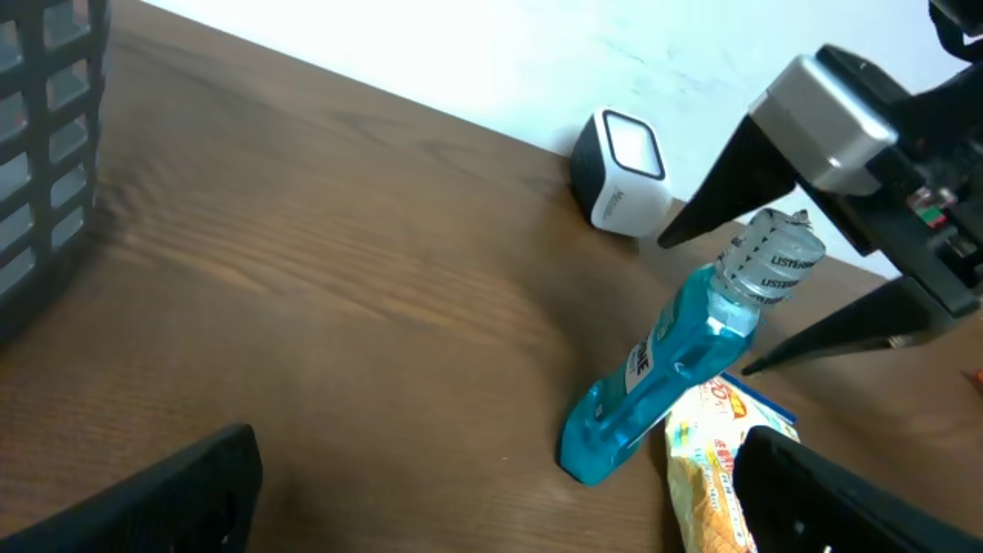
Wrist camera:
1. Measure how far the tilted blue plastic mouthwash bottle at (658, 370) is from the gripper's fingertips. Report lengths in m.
0.16 m
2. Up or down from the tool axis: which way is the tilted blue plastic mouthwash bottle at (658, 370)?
down
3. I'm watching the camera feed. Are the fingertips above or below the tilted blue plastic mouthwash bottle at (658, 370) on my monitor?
below
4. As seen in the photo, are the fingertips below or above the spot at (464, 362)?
below
